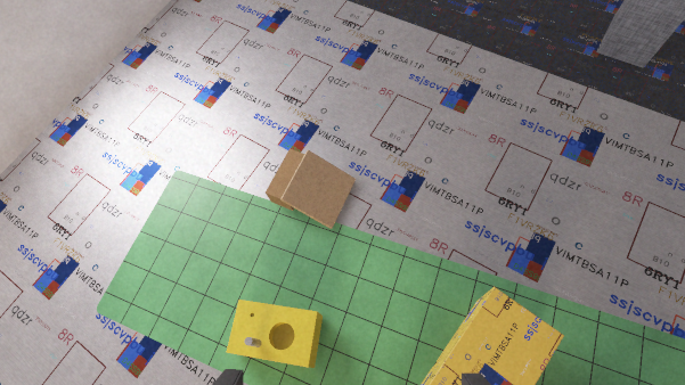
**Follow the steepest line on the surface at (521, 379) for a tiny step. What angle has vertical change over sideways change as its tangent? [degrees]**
0

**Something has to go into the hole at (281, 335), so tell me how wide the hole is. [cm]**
3.0

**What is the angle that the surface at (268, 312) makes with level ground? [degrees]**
0

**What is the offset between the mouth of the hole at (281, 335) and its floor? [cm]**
1.6

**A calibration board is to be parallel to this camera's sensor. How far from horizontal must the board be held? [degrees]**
24

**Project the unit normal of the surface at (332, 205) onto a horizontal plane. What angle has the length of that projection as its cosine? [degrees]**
60

